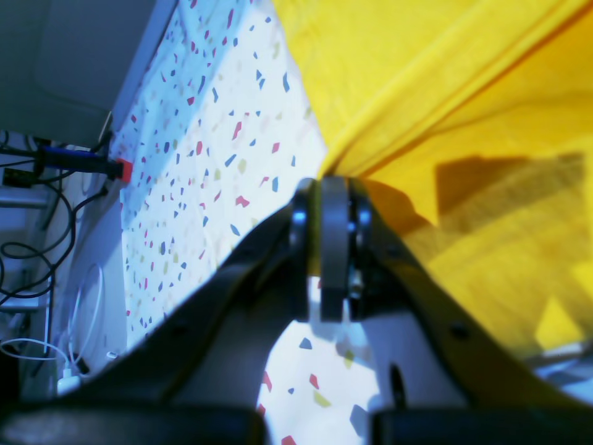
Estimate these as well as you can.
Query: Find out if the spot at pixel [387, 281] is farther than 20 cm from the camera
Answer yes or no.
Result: No.
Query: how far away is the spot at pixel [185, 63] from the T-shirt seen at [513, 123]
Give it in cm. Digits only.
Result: 34.9
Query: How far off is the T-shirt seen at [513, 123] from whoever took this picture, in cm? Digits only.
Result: 11.1
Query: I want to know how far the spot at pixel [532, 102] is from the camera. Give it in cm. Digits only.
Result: 10.7
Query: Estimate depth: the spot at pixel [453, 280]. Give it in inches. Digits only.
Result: 4.8
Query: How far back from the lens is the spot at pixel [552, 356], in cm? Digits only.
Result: 9.5
